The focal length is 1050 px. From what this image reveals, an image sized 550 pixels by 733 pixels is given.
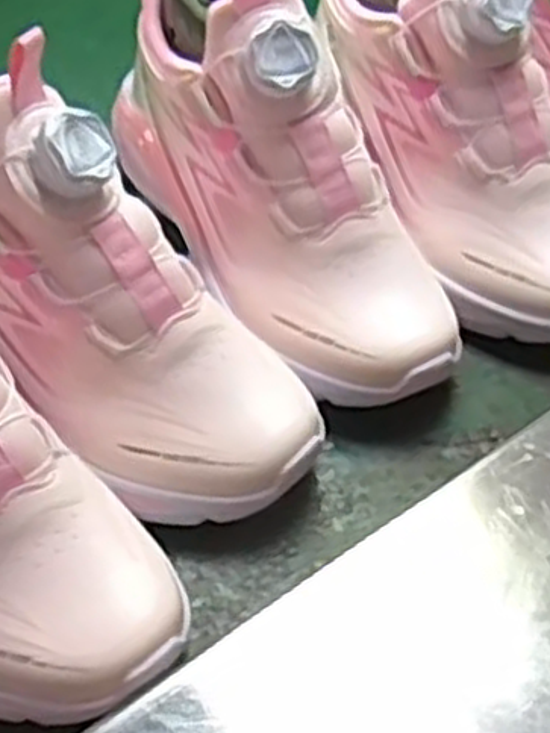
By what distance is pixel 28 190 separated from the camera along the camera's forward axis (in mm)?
378

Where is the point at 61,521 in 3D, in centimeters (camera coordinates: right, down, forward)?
(-7.2, 5.3, 35.4)

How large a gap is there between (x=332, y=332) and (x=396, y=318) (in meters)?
0.027

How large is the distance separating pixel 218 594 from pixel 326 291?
0.134 m

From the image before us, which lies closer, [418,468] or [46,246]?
[46,246]

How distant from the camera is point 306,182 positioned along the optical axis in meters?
0.442

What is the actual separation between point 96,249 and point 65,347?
0.133 feet

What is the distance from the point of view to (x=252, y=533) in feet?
1.371

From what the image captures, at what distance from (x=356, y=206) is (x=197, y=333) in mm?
93

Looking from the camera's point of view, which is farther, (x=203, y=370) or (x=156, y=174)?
(x=156, y=174)

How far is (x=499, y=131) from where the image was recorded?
472 mm

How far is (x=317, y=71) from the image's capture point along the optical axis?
0.438 meters

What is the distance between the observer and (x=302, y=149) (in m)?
0.441

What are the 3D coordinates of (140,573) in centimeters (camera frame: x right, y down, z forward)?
(-4.6, 7.1, 35.6)

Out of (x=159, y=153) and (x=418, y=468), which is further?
(x=159, y=153)

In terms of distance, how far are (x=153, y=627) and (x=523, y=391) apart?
211 mm

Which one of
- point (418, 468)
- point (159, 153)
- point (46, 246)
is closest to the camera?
point (46, 246)

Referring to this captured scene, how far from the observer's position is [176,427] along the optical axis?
0.398 metres

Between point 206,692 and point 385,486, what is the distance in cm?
13.1

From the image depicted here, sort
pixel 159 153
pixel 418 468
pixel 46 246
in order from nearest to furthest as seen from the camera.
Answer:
pixel 46 246 → pixel 418 468 → pixel 159 153

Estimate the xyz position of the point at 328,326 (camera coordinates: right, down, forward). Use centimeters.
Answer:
(2.2, -1.6, 44.0)

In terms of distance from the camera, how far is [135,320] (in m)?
0.397

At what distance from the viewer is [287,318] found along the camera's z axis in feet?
1.470
